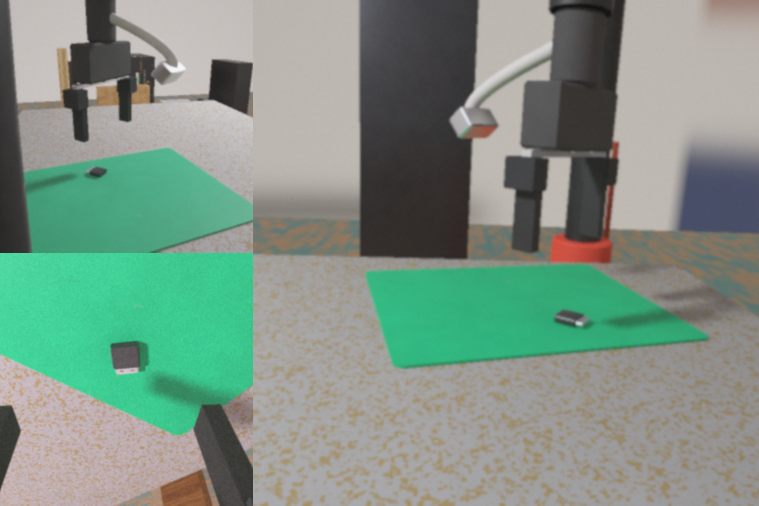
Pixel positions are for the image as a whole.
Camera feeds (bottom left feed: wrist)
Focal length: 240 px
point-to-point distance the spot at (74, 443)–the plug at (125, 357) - 14.8 centimetres
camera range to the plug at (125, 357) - 19.9 centimetres
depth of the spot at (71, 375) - 22.0 centimetres
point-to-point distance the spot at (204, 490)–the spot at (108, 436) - 121.3 centimetres
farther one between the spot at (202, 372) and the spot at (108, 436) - the spot at (108, 436)
